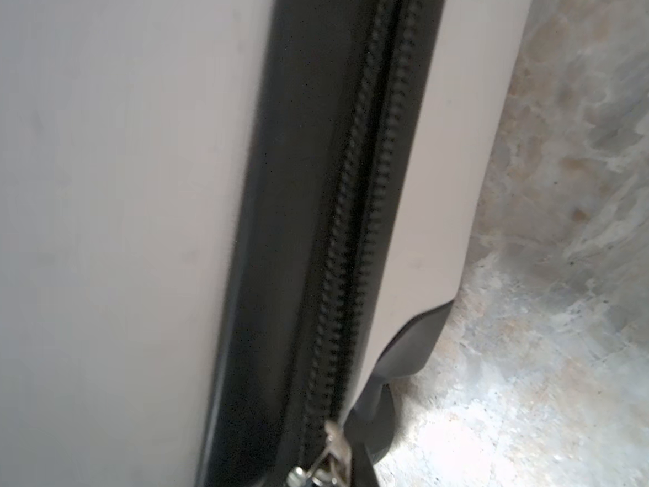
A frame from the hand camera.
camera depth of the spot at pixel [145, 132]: 4.8 cm
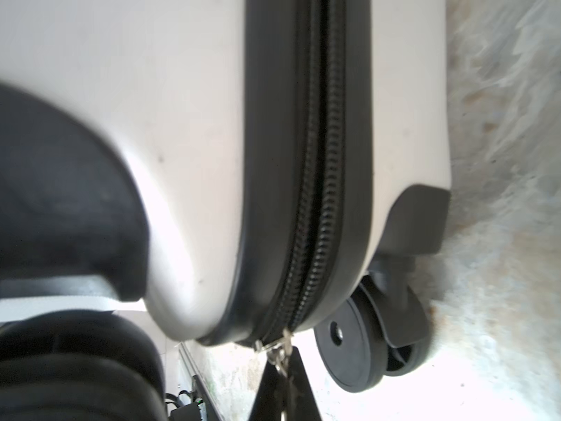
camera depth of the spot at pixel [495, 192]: 11.4 cm
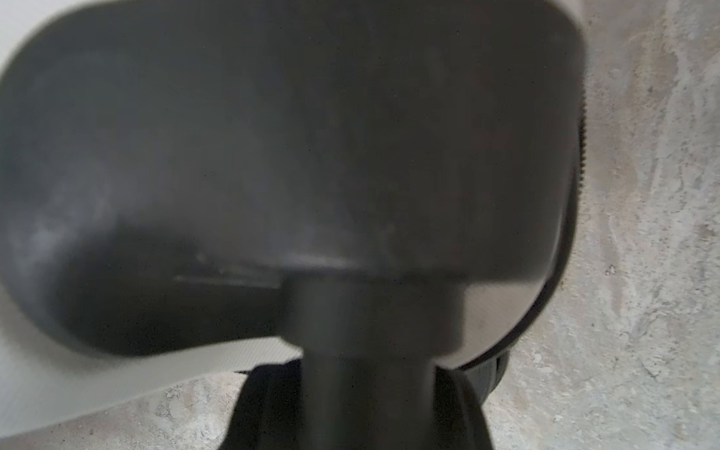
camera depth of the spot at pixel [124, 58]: 5.5 cm
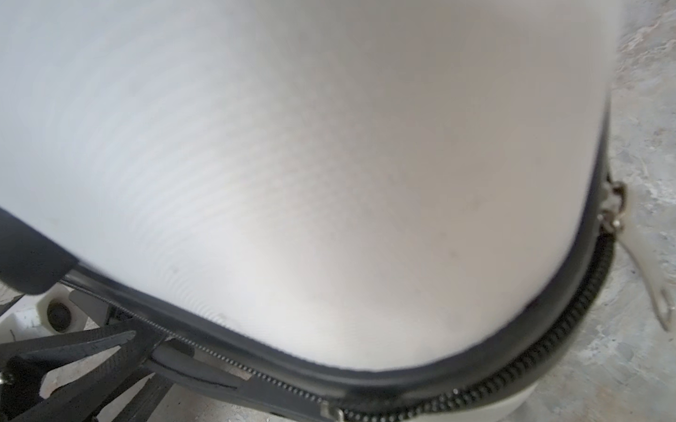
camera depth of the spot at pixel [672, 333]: 13.5 cm
